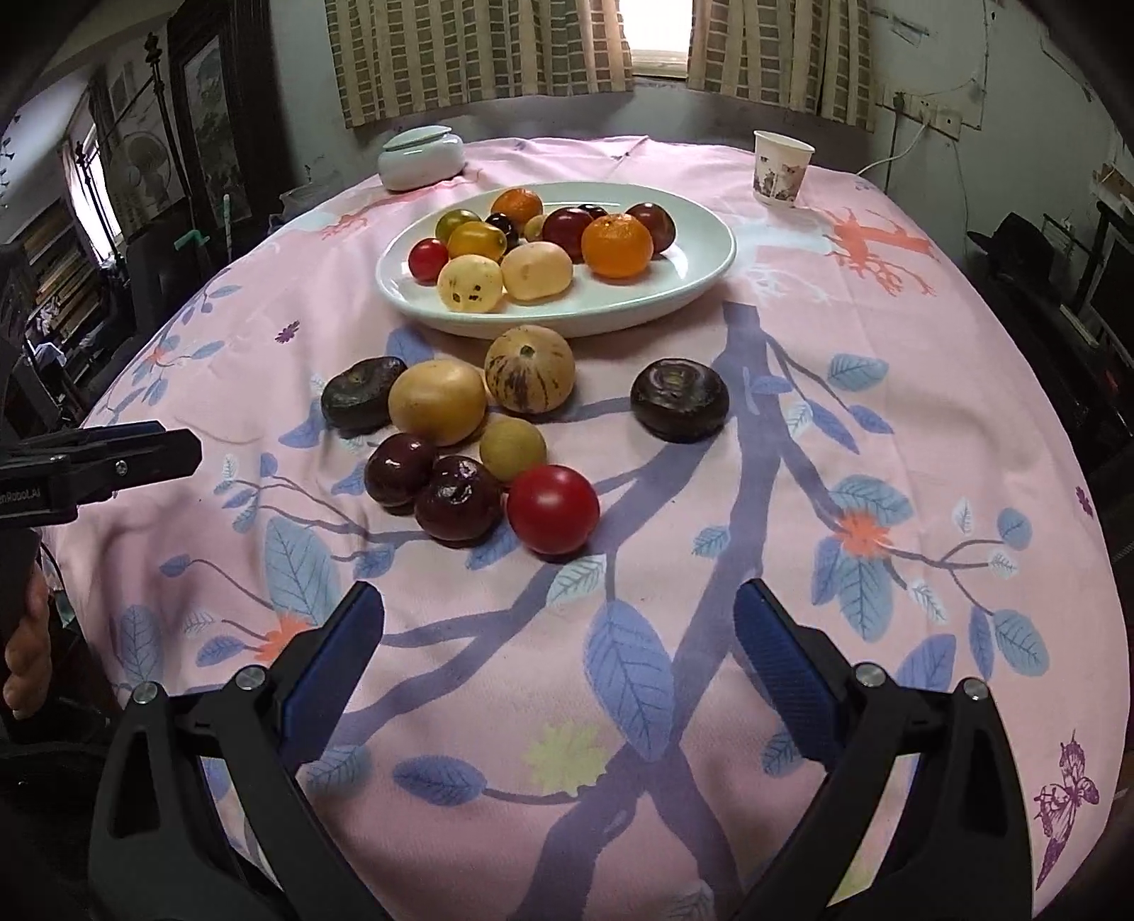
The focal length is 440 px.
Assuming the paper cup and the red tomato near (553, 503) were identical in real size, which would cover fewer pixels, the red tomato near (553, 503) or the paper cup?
the paper cup
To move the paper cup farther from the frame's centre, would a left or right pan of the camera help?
left
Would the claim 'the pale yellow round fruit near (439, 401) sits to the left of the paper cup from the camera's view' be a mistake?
no
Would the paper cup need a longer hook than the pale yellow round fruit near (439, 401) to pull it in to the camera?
yes
